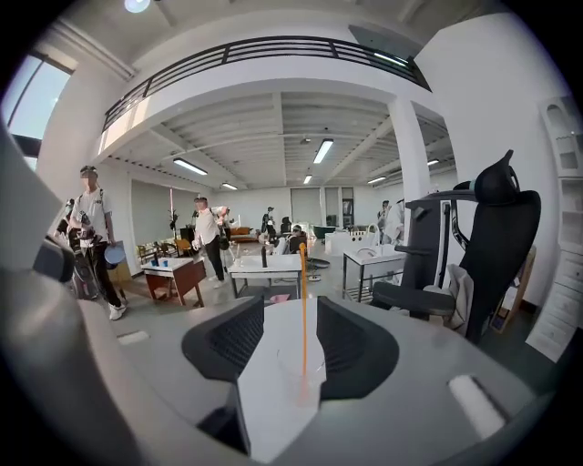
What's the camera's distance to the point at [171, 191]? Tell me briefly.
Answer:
It's 3.90 m away.
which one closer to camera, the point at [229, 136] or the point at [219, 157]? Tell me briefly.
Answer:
The point at [229, 136], it seems.
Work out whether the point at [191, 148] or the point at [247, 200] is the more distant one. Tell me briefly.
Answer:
The more distant is the point at [247, 200].
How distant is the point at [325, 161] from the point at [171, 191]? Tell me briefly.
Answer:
Around 5.37 m, point to point.
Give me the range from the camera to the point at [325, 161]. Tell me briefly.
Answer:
3.96 m.
